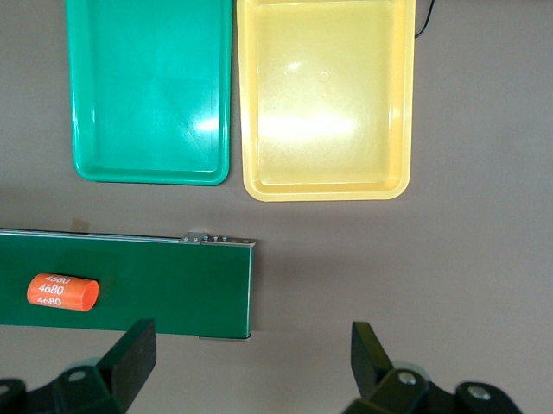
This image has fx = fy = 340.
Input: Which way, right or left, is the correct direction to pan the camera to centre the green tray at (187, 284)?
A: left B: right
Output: A: left
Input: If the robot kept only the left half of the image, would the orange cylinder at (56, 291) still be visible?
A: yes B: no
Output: A: yes
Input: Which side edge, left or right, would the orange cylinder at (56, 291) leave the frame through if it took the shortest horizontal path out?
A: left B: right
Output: A: left
